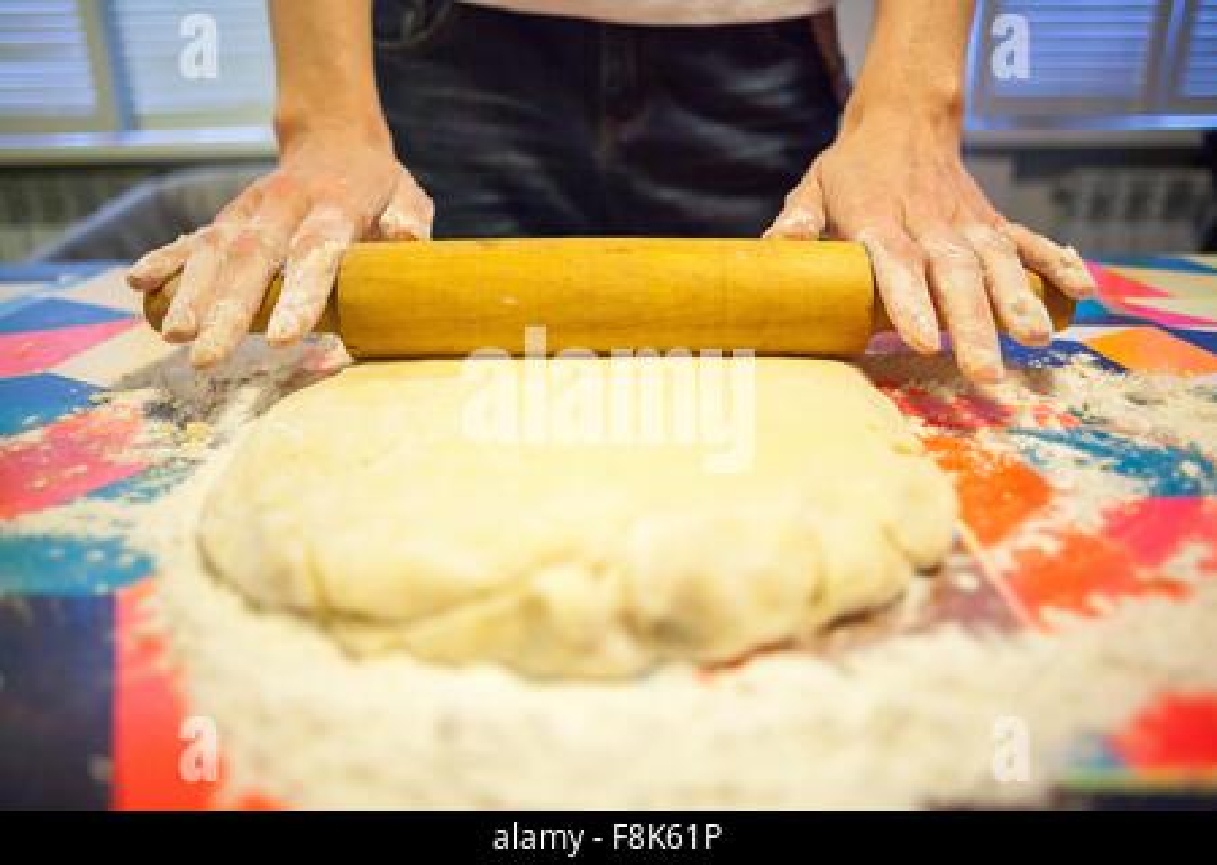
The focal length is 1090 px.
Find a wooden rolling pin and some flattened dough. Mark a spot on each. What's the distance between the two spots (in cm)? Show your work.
Wooden rolling pin: at (607, 295), depth ≈ 50.3 cm
Flattened dough: at (574, 520), depth ≈ 37.6 cm
Difference across the image ≈ 9.4 cm
Depth difference = 50.3 - 37.6 = 12.7 cm
Total distance = sqrt(difference across the image^2 + depth difference^2) = sqrt(9.4^2 + 12.7^2) = 15.8 cm
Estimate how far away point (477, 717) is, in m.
0.353
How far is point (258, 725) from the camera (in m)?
0.358
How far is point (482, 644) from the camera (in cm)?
36.6
